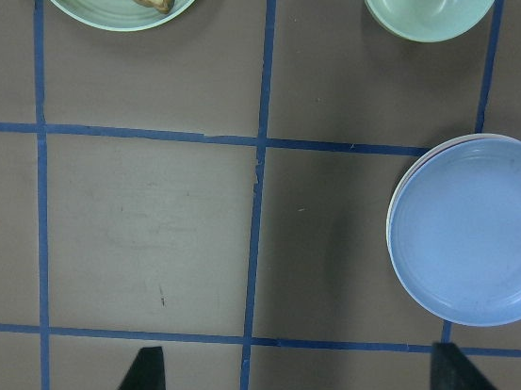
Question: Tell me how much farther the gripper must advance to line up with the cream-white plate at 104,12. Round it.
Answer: Around 32 centimeters.

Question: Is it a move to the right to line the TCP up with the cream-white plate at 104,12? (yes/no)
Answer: No.

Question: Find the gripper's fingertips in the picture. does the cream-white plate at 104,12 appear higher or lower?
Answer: Higher.

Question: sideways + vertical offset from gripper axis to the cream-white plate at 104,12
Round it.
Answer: 18 centimeters left, 22 centimeters up.

